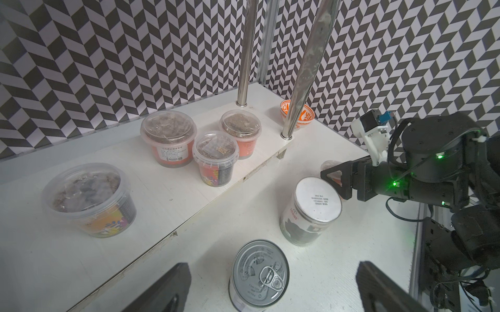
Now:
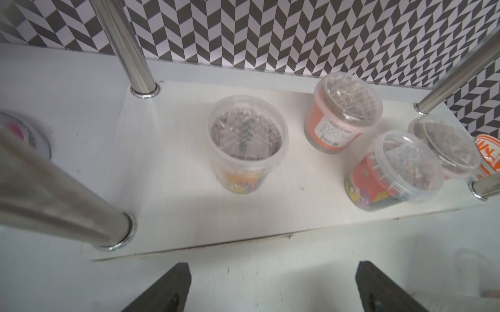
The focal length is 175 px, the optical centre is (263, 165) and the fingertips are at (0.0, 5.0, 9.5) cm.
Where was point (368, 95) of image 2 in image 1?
[182, 118]
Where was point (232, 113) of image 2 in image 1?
[69, 184]
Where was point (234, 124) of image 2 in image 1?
[74, 190]
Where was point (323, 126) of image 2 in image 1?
[162, 152]
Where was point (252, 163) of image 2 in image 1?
[101, 205]
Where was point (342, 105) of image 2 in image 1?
[163, 135]
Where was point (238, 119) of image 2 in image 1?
[77, 185]
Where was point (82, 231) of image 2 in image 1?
out of view
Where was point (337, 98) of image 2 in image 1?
[157, 132]
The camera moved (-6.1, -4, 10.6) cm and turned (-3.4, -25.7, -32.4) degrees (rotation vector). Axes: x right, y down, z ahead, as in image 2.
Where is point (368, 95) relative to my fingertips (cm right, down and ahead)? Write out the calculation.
Match in image 1: (182, 118)
Lens distortion: small
Without the rotation = (182, 118) rotated by (3.4, 25.7, 32.4) degrees = (299, 97)
Disparity in x = 299 − 368 = -69 px
Pixels from centre = 299 − 263 = 36 px
Depth = (focal length × move right − pixels from centre × move ahead) ÷ disparity = (175 × (-6.1) − 36 × 10.6) ÷ (-69) = (-1067.5 − 381.6) ÷ (-69) = -1449.1 ÷ (-69) = 21.0 cm
Right of the camera ≈ 12.6 cm
Down from the camera ≈ -7.9 cm
From the fingertips = (right, down, depth) − fingertips = (12.6, -7.9, 21.0) − (0.0, 5.0, 9.5) = (12.6, -12.9, 11.5) cm
Between the fingers? no
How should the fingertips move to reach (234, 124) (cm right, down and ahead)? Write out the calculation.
Match in image 1: (74, 190)
Lens distortion: small
Without the rotation = (74, 190) rotated by (3.4, 25.7, 32.4) degrees = (204, 115)
Disparity in x = 204 − 234 = -30 px
Pixels from centre = 204 − 263 = -59 px
Depth = (focal length × move right − pixels from centre × move ahead) ÷ disparity = (175 × (-6.1) − (-59) × 10.6) ÷ (-30) = (-1067.5 − (-625.4)) ÷ (-30) = -442.1 ÷ (-30) = 14.7 cm
Right of the camera ≈ -2.5 cm
Down from the camera ≈ -3.3 cm
From the fingertips = (right, down, depth) − fingertips = (-2.5, -3.3, 14.7) − (0.0, 5.0, 9.5) = (-2.5, -8.3, 5.2) cm
Between the fingers? no
